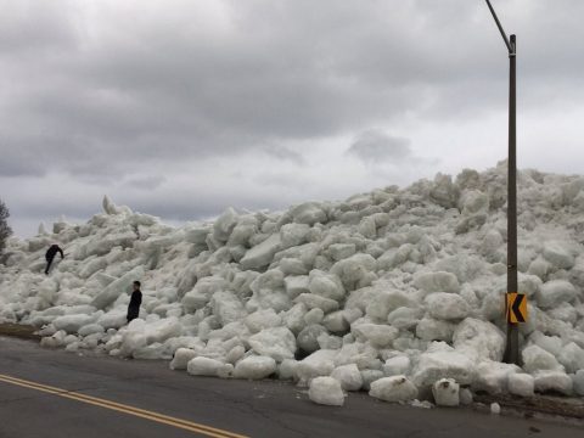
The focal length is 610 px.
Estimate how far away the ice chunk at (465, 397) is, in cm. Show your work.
Edge pixels: (465, 387), (465, 405)
True size ≈ 29.0 cm
Apparent size = 405 − 387 = 18 px
Depth = focal length × true size / apparent size = 610 × 29.0 / 18 = 982.8 cm
